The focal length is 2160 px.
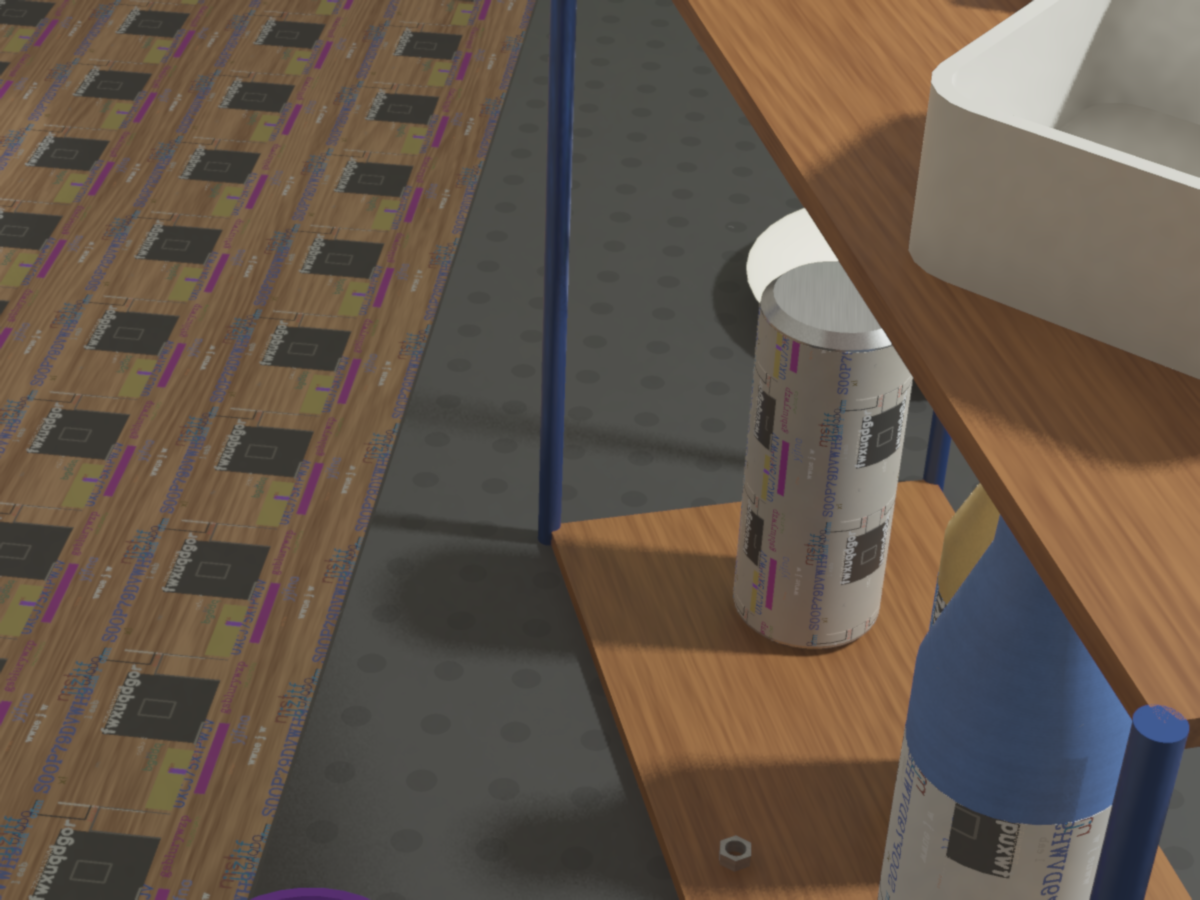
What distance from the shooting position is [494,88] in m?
2.748

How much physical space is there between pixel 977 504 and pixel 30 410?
1.653m

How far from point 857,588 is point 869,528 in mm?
26

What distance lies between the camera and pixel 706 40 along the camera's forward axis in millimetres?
545

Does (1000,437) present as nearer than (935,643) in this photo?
Yes

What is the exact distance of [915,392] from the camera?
0.919 metres

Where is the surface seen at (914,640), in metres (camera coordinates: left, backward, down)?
(-0.113, -0.778, 0.068)

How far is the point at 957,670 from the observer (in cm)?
53.8

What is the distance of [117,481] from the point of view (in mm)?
2050

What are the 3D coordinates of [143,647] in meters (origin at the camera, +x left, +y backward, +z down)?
(0.392, -1.859, 0.170)

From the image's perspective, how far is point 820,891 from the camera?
0.678 metres

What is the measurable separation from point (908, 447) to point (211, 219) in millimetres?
1689

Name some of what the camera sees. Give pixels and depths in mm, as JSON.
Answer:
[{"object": "nut", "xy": [735, 847], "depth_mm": 689}]

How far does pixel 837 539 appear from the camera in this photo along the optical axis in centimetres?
73.8

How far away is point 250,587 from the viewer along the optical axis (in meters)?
1.930

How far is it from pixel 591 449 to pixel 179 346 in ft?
4.707

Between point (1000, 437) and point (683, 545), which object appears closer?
point (1000, 437)

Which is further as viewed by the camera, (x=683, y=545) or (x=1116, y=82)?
(x=683, y=545)
